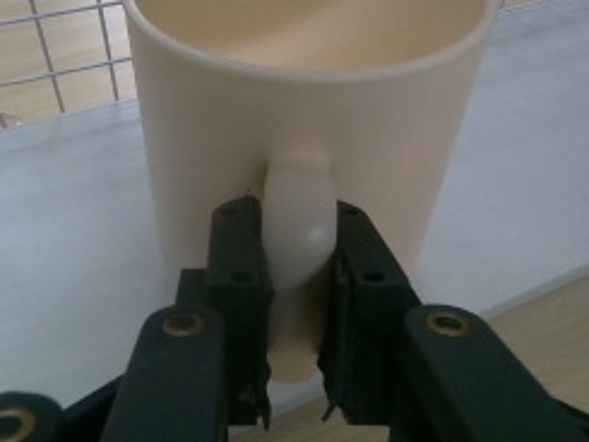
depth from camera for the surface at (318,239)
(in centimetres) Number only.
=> 8.2
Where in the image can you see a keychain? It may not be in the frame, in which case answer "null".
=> null
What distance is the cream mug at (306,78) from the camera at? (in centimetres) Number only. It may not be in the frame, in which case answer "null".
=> 8.3
